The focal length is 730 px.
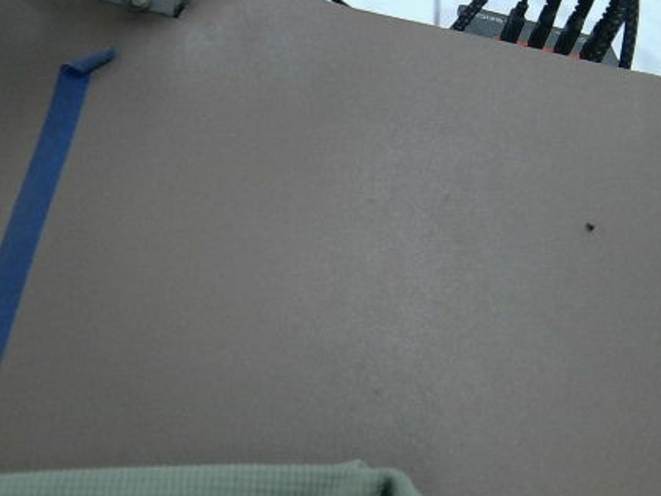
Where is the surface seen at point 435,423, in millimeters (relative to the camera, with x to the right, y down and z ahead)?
(32, 53, 218)

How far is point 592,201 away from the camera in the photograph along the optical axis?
0.269m

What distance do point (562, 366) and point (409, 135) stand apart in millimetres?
96

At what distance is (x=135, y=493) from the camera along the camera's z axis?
19.0cm

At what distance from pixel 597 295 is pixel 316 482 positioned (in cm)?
11.9

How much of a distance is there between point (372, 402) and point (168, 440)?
0.061 meters

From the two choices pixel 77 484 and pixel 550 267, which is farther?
pixel 550 267

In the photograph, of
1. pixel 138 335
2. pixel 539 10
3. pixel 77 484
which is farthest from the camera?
pixel 539 10

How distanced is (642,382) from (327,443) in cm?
10.9

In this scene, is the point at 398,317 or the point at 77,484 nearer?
the point at 77,484

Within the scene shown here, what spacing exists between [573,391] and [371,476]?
0.252 ft

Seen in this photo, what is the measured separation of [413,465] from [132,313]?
94 millimetres

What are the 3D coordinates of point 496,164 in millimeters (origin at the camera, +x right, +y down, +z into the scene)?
(60, -30, 267)

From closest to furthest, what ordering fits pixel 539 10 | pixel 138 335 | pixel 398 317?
pixel 138 335, pixel 398 317, pixel 539 10

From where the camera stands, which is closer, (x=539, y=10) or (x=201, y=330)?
(x=201, y=330)

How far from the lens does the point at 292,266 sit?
23.1 cm

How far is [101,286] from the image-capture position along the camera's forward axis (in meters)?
0.214

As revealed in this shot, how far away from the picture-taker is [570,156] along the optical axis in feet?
0.908

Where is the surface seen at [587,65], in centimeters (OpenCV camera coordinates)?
(10.3, -7.3, 29.9)

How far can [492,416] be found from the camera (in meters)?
0.223

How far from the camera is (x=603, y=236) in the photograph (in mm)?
263

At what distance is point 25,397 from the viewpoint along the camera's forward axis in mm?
195

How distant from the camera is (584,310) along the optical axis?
0.247 m
